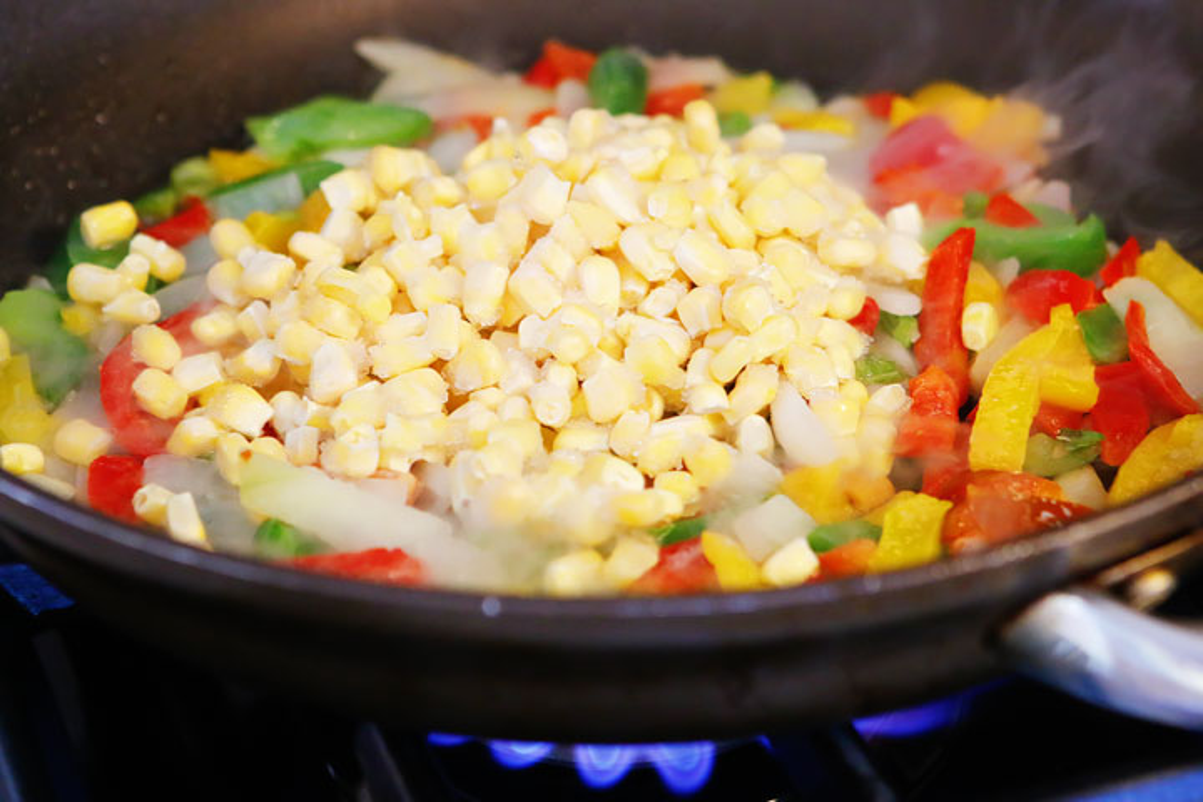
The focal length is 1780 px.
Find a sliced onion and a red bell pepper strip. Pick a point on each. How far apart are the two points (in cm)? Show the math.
Sliced onion: pixel (801, 428), depth ≈ 35.9 cm
Red bell pepper strip: pixel (946, 309), depth ≈ 38.3 cm
Offset across the image ≈ 4.2 cm
Depth offset = 38.3 − 35.9 = 2.4 cm
Total distance = √(offset across the image² + depth offset²) = √(4.2² + 2.4²) = 4.8 cm
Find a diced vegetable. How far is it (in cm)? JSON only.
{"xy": [363, 522], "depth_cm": 33.6}
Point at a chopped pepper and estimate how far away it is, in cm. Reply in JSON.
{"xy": [335, 127], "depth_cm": 44.0}
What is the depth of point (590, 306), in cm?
37.0
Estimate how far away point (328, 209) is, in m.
0.41
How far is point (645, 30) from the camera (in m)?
0.48
